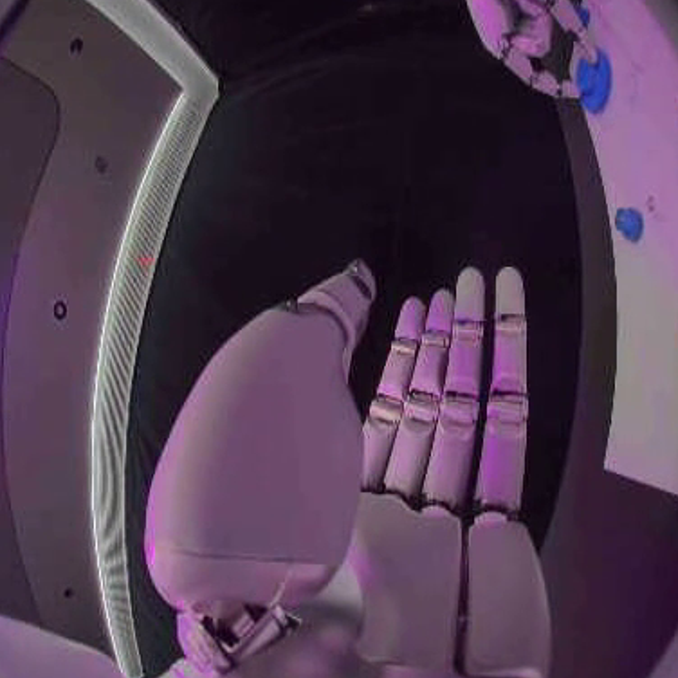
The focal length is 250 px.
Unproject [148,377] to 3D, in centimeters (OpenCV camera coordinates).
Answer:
(-83.6, 13.2, 87.7)

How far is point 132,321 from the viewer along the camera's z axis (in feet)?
3.177

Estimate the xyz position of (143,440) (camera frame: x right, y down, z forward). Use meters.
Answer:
(-0.860, 0.355, 0.832)

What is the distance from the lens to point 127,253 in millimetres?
935

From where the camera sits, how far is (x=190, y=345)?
771 mm

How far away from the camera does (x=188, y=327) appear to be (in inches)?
31.27

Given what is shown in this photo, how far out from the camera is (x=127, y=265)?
0.938 m

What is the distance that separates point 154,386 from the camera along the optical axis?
2.775 feet

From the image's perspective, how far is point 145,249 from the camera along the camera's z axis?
0.999m

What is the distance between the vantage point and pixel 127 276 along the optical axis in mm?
942

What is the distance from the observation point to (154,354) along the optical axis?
34.74 inches
